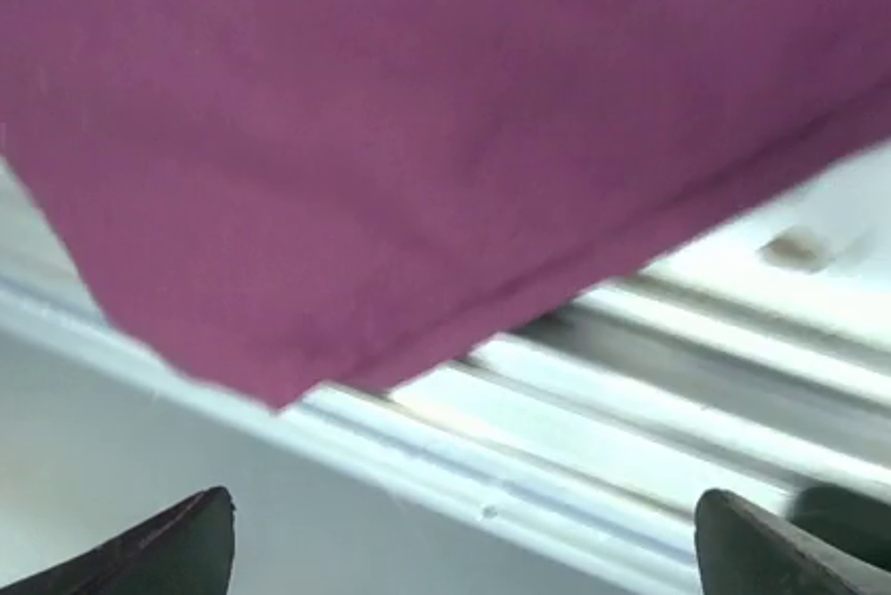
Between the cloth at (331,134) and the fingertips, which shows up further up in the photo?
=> the cloth at (331,134)
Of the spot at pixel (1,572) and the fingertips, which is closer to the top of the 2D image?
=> the fingertips
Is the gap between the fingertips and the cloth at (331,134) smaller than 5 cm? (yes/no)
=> no
